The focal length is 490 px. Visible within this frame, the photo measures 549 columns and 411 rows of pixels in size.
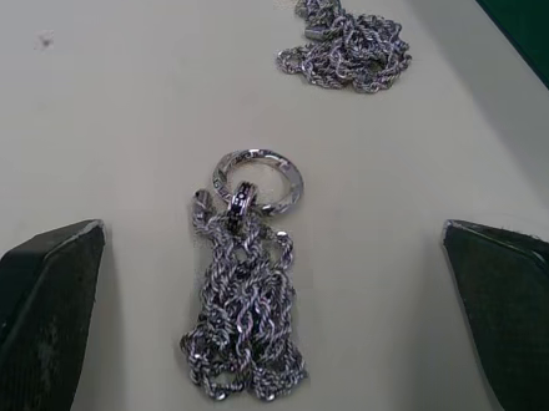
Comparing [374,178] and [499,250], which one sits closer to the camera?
[499,250]

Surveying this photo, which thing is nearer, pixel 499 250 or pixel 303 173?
pixel 499 250

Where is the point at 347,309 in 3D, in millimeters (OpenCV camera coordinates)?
(15, 21, 102)

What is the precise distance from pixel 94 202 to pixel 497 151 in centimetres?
10.0

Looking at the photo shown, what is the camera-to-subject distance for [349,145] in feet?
0.41

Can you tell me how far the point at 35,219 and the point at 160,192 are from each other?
0.091 feet

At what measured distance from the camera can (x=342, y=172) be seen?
0.387 feet

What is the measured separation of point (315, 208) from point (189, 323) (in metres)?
0.04

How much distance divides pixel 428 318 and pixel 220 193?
0.164ft

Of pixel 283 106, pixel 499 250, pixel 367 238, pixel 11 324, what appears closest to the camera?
pixel 11 324

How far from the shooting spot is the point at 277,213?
107 millimetres

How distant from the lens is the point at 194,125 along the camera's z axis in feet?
0.40

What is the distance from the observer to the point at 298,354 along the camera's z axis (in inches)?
3.59

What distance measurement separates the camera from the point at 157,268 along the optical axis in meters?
0.10

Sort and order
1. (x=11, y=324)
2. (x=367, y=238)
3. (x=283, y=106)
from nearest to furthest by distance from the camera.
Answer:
(x=11, y=324) < (x=367, y=238) < (x=283, y=106)

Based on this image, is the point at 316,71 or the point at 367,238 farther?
the point at 316,71

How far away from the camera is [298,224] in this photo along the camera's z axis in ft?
0.36

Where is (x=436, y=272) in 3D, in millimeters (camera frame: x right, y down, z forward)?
(33, 14, 105)

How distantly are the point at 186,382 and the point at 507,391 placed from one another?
0.05 meters

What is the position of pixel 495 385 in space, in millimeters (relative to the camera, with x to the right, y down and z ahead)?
(36, 29, 83)

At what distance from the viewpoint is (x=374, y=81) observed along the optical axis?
13.5 centimetres

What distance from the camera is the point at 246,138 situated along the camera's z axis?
12.1 centimetres

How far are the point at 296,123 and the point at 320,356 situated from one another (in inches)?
2.30
